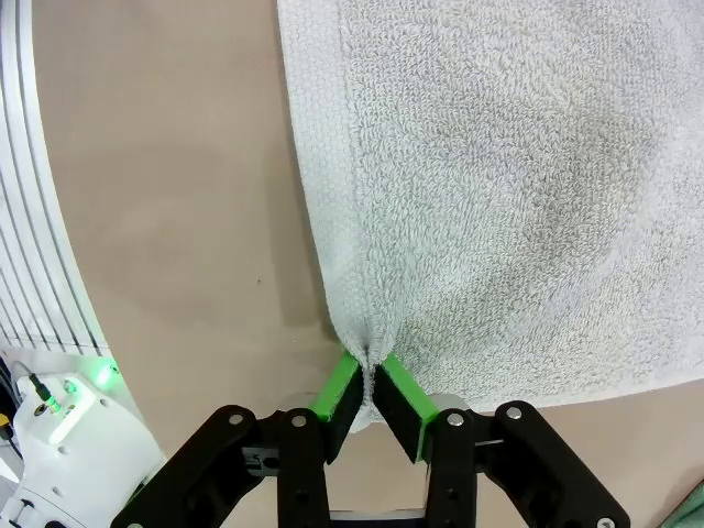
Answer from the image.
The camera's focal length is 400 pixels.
**Question:** Give the 3D distance separating the spot at pixel (x=517, y=34) and the towel located at (x=495, y=165). [centimetres]
**Answer:** About 4.2 centimeters.

**Question:** Tell me if the spot at pixel (x=165, y=162) is nearer to the camera than 30 centimeters.
**Answer:** Yep.

**Question:** How much farther into the scene does the spot at pixel (x=227, y=156) lie than the spot at pixel (x=517, y=34) (centimetres)?
**Answer:** About 2.3 centimeters.

**Question:** Work out how far the spot at pixel (x=453, y=127) is from the camera's viewpoint. [centimetres]
**Answer:** About 11.0 centimeters.

**Question:** What distance is the towel located at (x=495, y=165) from the camera at (centimetres)?
**Answer:** About 11.4 centimeters.

**Question:** Estimate the distance between the camera and the spot at pixel (x=527, y=65). [centimetres]
**Answer:** About 9.9 centimeters.

